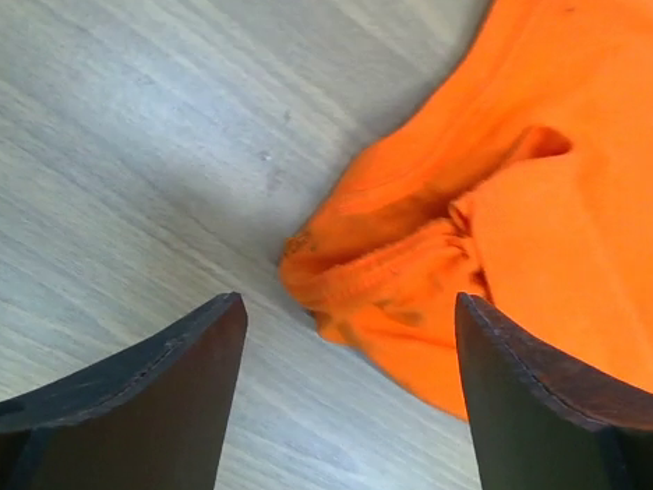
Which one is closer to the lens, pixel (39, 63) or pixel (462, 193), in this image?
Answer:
Pixel (39, 63) is closest.
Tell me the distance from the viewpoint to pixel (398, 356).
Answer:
It's 0.222m away.
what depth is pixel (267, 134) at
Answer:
Close to 0.214m.
